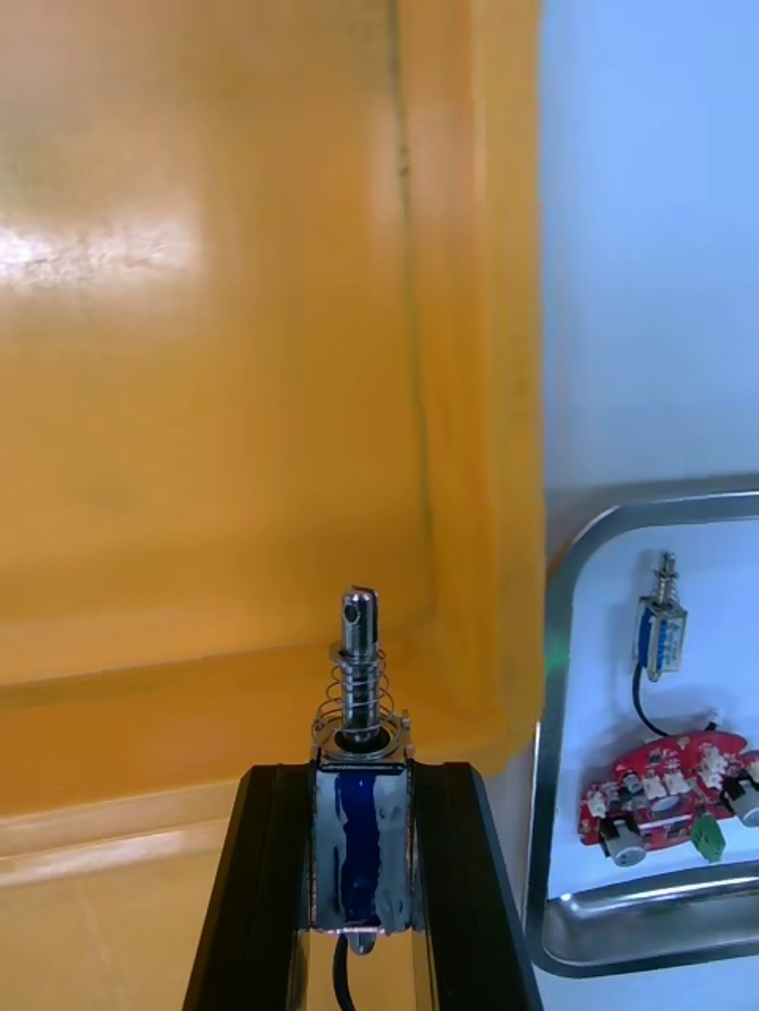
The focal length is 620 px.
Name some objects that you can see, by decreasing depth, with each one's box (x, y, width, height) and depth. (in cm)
1. silver metal tray: [527, 491, 232, 487], 32.3 cm
2. red circuit board: [579, 730, 180, 121], 29.0 cm
3. yellow plastic tray: [0, 0, 542, 889], 21.6 cm

